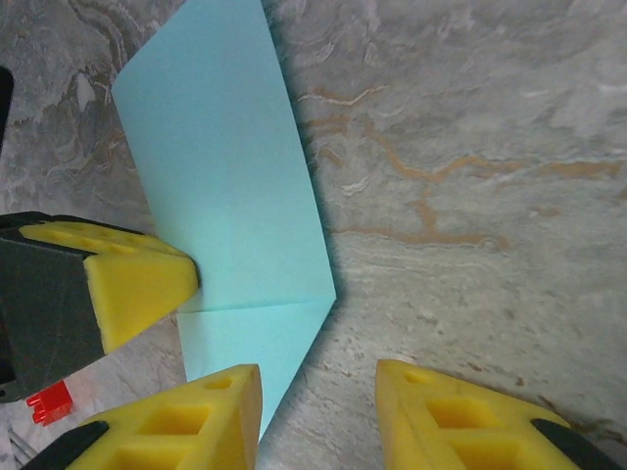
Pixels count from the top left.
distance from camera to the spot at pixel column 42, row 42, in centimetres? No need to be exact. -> About 22 cm.
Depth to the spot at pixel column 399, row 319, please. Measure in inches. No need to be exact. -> Approximately 4 in.
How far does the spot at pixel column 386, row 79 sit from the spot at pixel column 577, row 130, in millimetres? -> approx 41 mm
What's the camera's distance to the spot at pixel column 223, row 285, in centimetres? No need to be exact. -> Roughly 15 cm from the viewpoint.
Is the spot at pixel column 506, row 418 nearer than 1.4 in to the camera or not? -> No
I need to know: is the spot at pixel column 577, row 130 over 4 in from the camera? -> No
